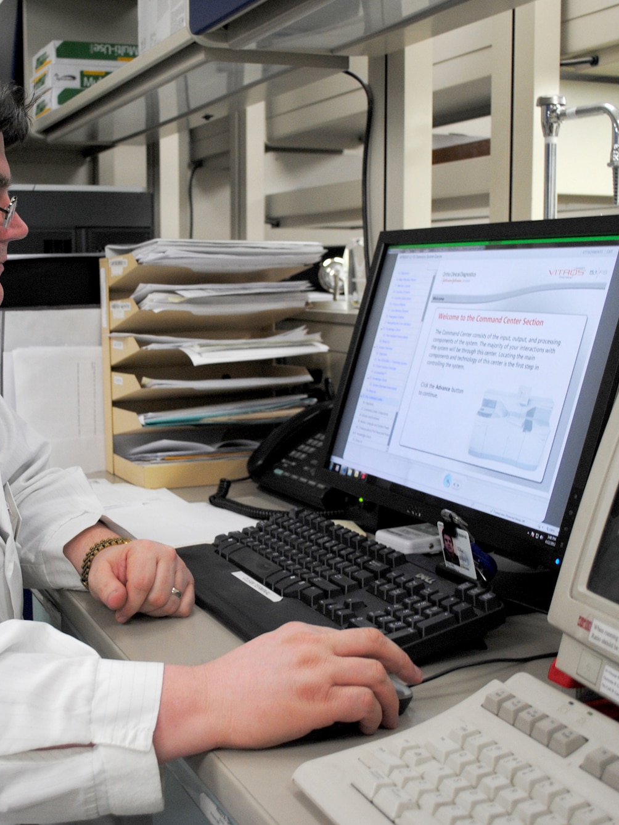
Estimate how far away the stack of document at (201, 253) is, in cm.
149.2
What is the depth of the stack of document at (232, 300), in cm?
149.3
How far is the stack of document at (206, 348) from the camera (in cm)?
148.0
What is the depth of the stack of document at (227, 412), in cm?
151.5
